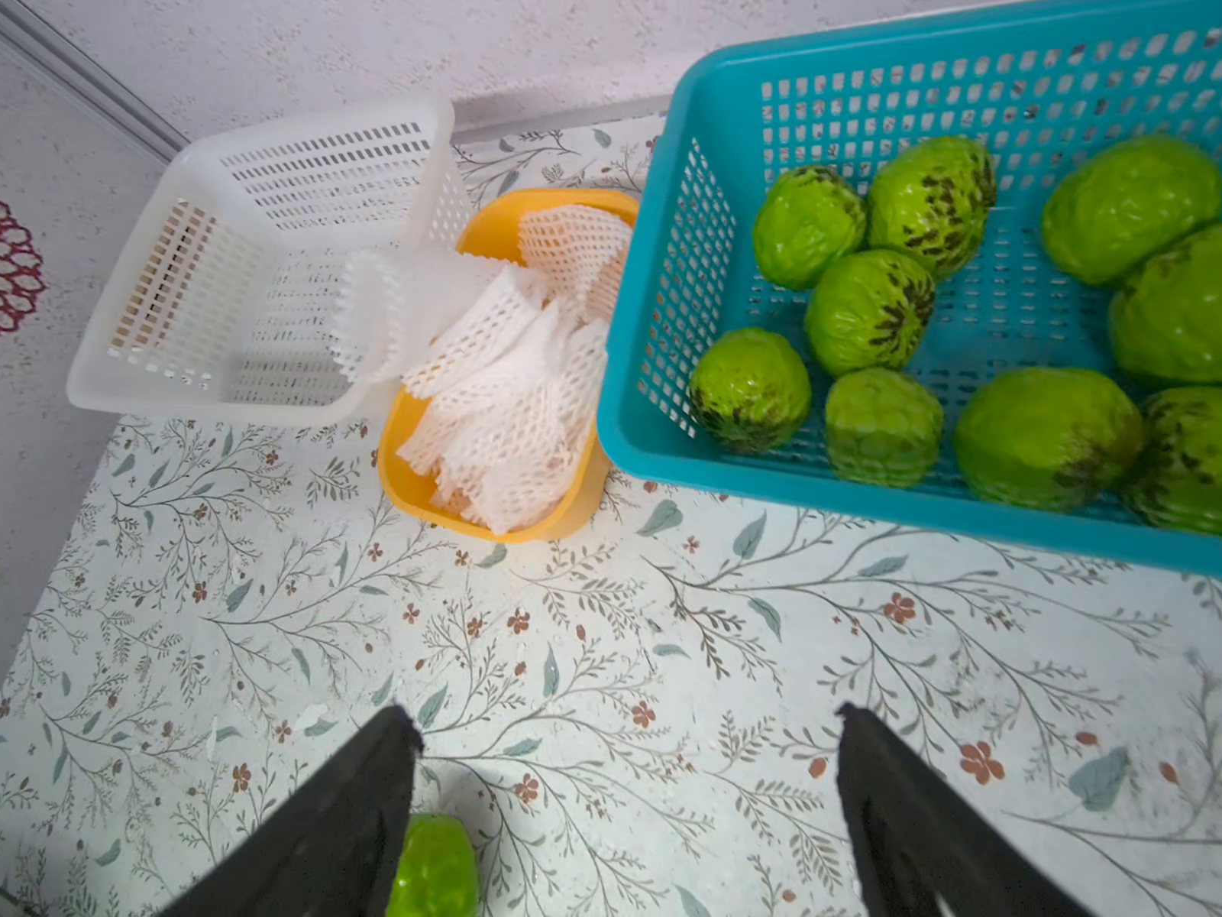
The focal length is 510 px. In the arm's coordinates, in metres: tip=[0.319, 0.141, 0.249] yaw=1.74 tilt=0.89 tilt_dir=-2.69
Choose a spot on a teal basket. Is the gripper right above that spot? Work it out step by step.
Teal basket: at (1052, 81)
Where the gripper would land: (760, 693)
Gap right in the picture ~ 0.190 m
Gap up in the picture ~ 0.295 m
Picture right, in the arm's axes = (cos(yaw), sin(yaw)) = (cos(1.74), sin(1.74)) = (-0.168, 0.986)
Picture up, in the arm's axes = (-sin(yaw), cos(yaw)) = (-0.986, -0.168)
Move = gap right * picture right + gap up * picture up = 0.190 * (-0.168, 0.986) + 0.295 * (-0.986, -0.168) = (-0.323, 0.138) m
New position = tip + move = (0.319, 0.141) + (-0.323, 0.138) = (-0.004, 0.279) m
Distance to move = sqrt((-0.323)**2 + 0.138**2) = 0.351 m
Lined up (within 0.02 m)? 0.351 >= 0.02, so no
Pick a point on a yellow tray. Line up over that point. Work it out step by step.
Yellow tray: at (492, 234)
Where the gripper would land: (760, 693)
Gap right in the picture ~ -0.181 m
Gap up in the picture ~ 0.318 m
Picture right, in the arm's axes = (cos(yaw), sin(yaw)) = (cos(1.74), sin(1.74)) = (-0.168, 0.986)
Picture up, in the arm's axes = (-sin(yaw), cos(yaw)) = (-0.986, -0.168)
Move = gap right * picture right + gap up * picture up = -0.181 * (-0.168, 0.986) + 0.318 * (-0.986, -0.168) = (-0.283, -0.232) m
New position = tip + move = (0.319, 0.141) + (-0.283, -0.232) = (0.036, -0.091) m
Distance to move = sqrt((-0.283)**2 + (-0.232)**2) = 0.366 m
Lined up before moving (within 0.02 m)? 0.366 >= 0.02, so no
